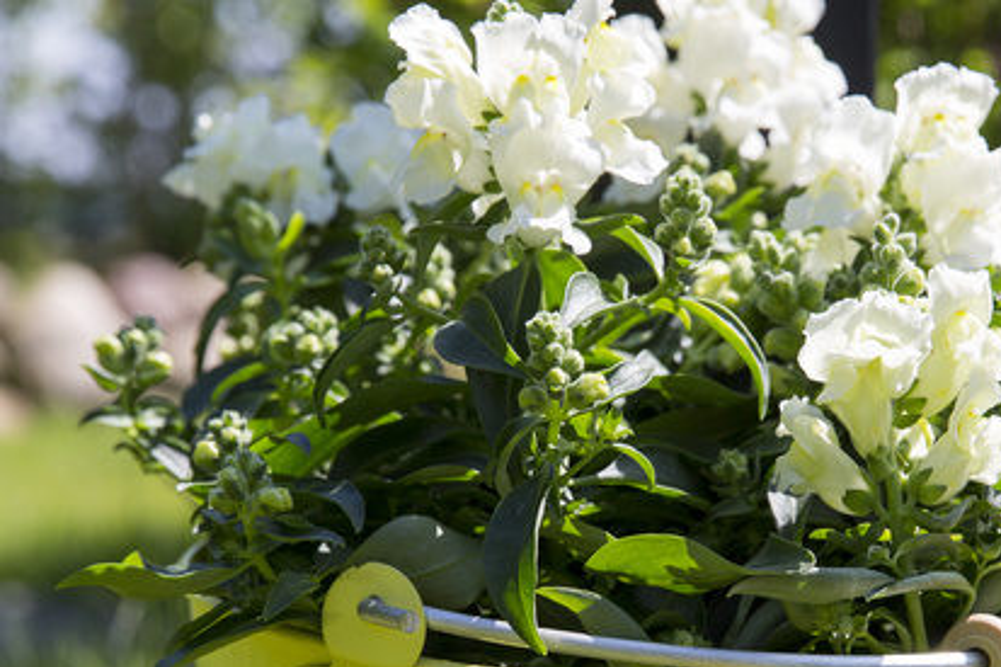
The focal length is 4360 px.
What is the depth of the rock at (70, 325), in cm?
550.4
